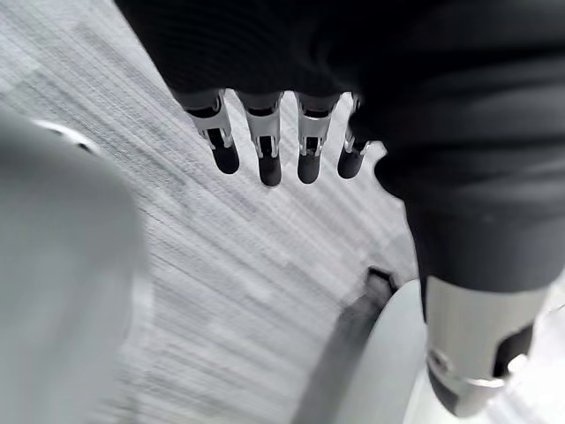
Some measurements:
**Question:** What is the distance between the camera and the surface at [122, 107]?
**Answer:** 19.3 inches

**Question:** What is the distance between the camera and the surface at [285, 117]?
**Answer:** 26.4 inches

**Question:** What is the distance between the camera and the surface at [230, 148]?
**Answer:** 6.1 inches

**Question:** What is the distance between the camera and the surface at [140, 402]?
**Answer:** 20.1 inches

